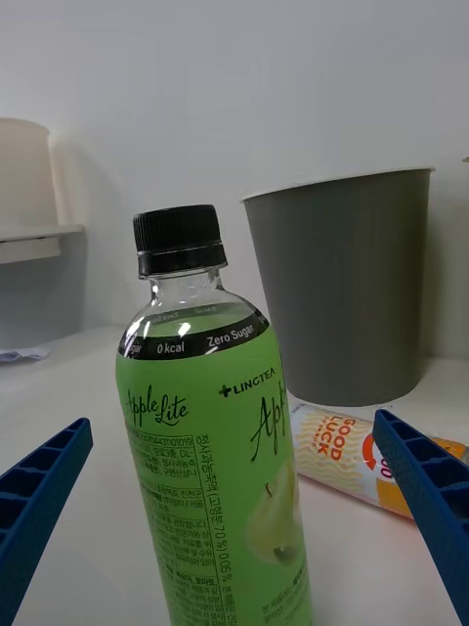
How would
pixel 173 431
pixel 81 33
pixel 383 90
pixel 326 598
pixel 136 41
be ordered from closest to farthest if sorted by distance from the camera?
pixel 173 431, pixel 326 598, pixel 383 90, pixel 136 41, pixel 81 33

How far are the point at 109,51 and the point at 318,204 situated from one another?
634 mm

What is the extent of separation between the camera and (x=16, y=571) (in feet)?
0.303

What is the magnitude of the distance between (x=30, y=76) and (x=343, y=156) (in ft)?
2.664

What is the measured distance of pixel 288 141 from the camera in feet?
1.776

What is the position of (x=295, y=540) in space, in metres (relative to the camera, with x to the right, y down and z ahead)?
(0.024, 0.088, 0.147)

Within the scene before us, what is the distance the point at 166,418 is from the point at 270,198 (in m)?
0.283

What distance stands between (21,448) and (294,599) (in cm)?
37.2

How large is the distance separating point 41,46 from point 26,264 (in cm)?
60.1

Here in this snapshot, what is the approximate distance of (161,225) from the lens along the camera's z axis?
0.124 m

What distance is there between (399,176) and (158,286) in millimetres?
290

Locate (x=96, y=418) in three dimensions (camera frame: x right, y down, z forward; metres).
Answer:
(-0.167, 0.127, 0.466)

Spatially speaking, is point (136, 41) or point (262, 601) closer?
point (262, 601)

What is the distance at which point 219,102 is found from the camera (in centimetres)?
59.8

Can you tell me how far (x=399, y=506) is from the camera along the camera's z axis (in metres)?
0.233

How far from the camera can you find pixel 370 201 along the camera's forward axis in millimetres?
338

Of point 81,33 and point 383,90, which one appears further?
point 81,33

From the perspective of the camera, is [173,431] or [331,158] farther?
[331,158]

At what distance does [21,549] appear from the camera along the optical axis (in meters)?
0.095

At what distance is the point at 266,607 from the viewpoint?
0.139 m

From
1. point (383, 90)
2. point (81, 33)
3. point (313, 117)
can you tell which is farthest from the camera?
point (81, 33)

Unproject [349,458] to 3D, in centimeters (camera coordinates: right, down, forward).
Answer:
(7.7, 9.6, 25.4)

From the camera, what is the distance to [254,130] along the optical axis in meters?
0.572
